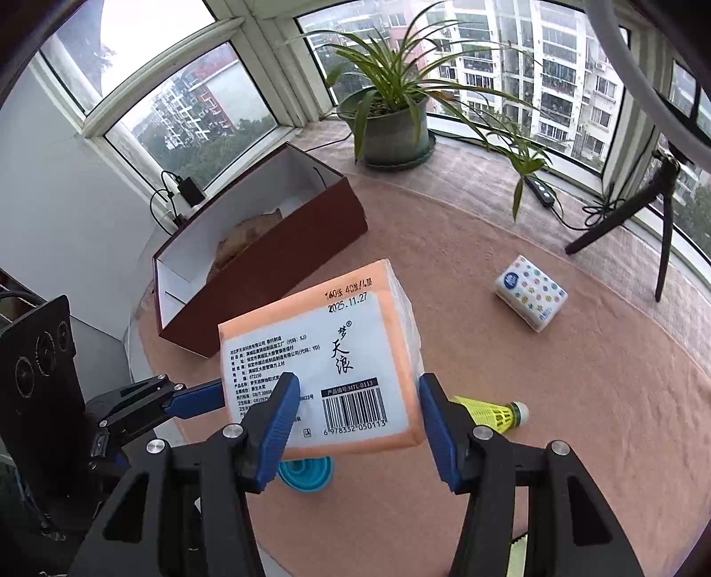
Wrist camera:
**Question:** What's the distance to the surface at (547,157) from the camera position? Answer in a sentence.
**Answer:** From the viewpoint of this photo, the surface at (547,157) is 258 millimeters away.

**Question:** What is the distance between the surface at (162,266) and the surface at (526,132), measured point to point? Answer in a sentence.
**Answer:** The Euclidean distance from the surface at (162,266) to the surface at (526,132) measures 678 millimeters.

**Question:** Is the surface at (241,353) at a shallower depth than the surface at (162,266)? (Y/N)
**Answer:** Y

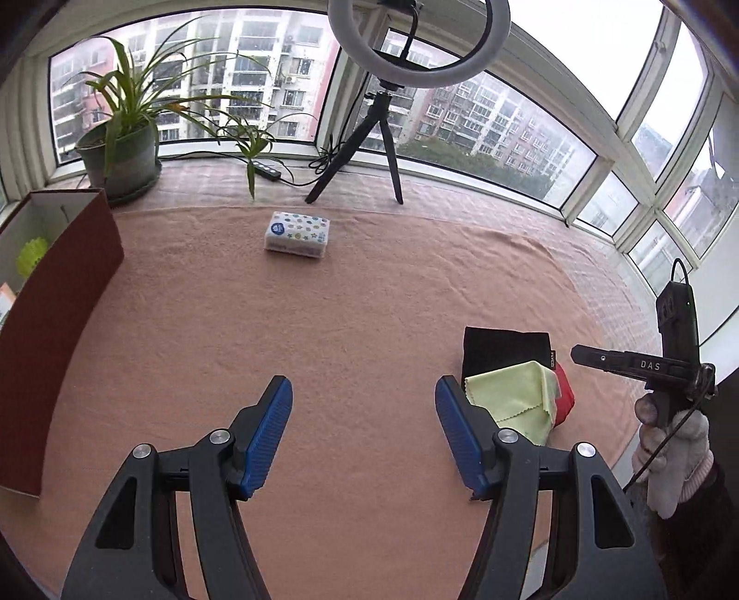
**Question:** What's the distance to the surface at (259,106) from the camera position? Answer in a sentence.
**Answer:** From the viewpoint of this photo, the surface at (259,106) is 414 millimeters away.

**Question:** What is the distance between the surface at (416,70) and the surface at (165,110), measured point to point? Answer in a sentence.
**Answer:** The Euclidean distance from the surface at (416,70) to the surface at (165,110) measures 373 millimeters.

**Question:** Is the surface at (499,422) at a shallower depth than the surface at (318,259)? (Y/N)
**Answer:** Y

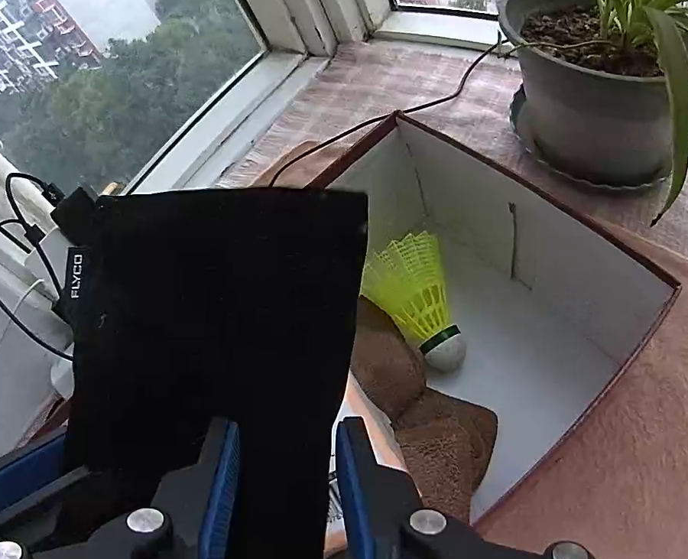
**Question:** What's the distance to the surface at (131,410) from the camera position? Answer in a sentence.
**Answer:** From the viewpoint of this photo, the surface at (131,410) is 127 millimeters away.

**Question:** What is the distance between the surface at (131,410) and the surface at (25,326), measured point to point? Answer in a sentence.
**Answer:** The Euclidean distance from the surface at (131,410) to the surface at (25,326) measures 277 millimeters.

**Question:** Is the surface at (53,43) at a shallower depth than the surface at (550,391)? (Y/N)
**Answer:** N

